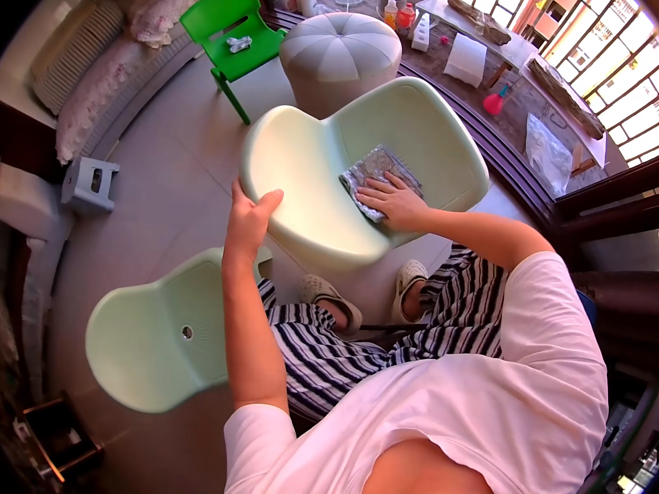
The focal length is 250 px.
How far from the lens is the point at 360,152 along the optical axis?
0.528 meters

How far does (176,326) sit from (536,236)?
782mm

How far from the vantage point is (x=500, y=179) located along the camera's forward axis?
84.8 centimetres

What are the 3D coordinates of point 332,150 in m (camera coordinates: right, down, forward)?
(0.005, -0.204, 0.512)

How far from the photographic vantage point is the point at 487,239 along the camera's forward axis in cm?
31.3

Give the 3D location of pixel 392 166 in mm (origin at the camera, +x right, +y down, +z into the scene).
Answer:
(130, -169, 498)

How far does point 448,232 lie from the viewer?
1.237 ft

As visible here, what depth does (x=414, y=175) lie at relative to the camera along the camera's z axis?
49.0cm

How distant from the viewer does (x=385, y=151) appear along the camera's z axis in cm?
49.0

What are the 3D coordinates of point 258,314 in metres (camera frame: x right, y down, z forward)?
(-0.091, 0.086, 0.307)

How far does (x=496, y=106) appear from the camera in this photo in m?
0.840

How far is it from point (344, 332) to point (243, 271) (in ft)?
1.487

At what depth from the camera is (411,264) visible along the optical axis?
777 millimetres

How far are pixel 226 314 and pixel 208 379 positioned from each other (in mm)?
393

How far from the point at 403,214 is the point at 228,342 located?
0.346 metres

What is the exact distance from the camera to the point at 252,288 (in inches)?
12.24

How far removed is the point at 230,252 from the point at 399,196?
1.078 ft
